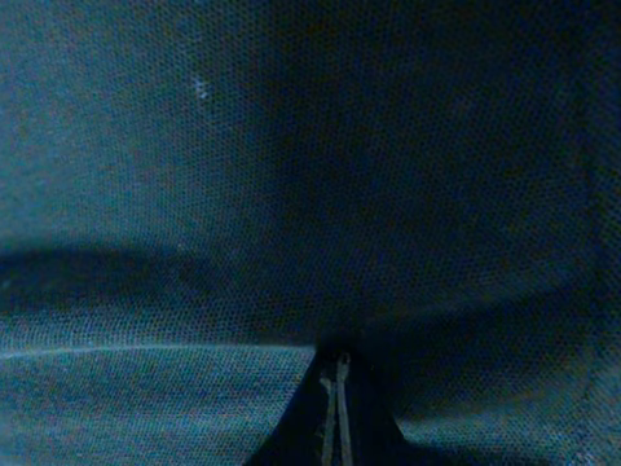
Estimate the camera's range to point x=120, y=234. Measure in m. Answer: roughly 0.091 m
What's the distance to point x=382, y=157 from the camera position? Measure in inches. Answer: roughly 2.9 in
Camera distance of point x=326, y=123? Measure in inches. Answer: roughly 2.9 in
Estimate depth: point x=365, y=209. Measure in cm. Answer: roughly 7.9 cm
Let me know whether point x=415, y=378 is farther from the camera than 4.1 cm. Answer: yep
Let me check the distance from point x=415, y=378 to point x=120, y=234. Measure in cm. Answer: roughly 6.9 cm
